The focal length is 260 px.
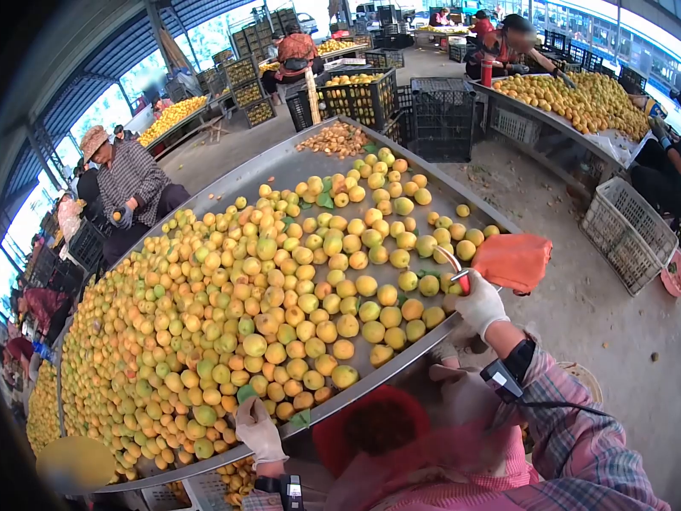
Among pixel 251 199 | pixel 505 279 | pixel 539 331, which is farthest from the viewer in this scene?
pixel 251 199

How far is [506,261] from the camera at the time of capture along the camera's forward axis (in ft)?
1.51

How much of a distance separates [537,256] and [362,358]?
0.42 metres

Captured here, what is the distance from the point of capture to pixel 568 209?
3.329 feet

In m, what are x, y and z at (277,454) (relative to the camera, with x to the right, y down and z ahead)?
(-0.122, 0.339, 0.345)

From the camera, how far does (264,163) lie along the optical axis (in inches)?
43.12

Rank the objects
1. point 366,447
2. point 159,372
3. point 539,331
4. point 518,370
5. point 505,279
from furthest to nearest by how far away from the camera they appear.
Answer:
point 539,331 > point 366,447 > point 159,372 > point 505,279 > point 518,370

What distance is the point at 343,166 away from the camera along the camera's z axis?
92.7 centimetres

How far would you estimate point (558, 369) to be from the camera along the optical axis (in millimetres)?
245

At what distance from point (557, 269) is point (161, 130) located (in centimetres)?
408.5

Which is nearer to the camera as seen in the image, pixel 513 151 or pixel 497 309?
pixel 497 309

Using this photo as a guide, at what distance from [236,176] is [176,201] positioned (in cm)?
34.7

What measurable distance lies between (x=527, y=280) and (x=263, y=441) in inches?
23.31

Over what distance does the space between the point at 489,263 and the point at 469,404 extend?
0.971 feet

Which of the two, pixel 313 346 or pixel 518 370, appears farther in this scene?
pixel 313 346

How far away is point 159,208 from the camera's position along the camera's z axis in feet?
3.87

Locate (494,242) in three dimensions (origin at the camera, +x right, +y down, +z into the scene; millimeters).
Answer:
(350, -30, 526)

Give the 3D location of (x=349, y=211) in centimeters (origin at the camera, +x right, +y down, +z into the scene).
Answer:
(2.6, -13.4, 78.8)

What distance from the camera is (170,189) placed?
110.5cm

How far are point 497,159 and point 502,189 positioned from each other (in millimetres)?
293

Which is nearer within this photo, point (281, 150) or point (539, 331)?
point (539, 331)

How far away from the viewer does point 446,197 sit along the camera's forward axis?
0.71 metres

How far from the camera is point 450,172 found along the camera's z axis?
134.5 centimetres
